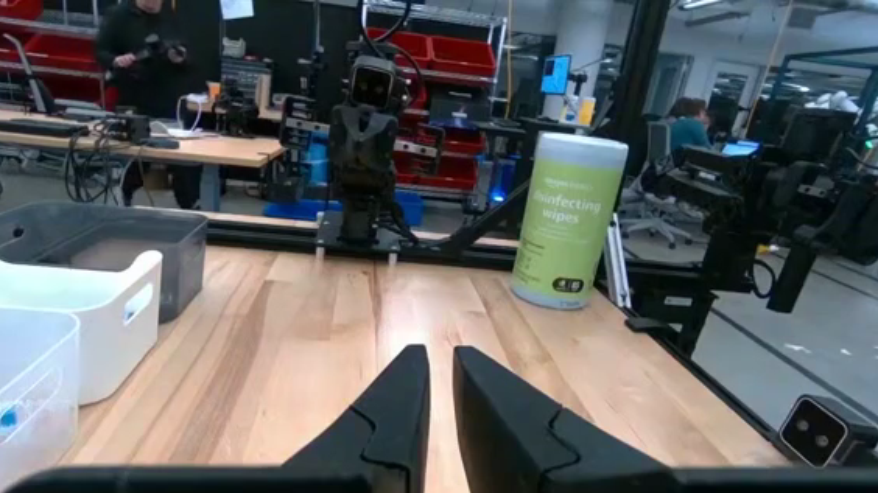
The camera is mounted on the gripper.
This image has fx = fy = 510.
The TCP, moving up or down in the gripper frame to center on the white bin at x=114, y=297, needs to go 7.9 centimeters down.
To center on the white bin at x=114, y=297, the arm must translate left.
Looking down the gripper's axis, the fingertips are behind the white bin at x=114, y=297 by 24.4 centimeters.
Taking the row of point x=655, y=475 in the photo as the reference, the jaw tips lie above it.
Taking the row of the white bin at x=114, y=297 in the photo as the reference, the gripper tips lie below it.
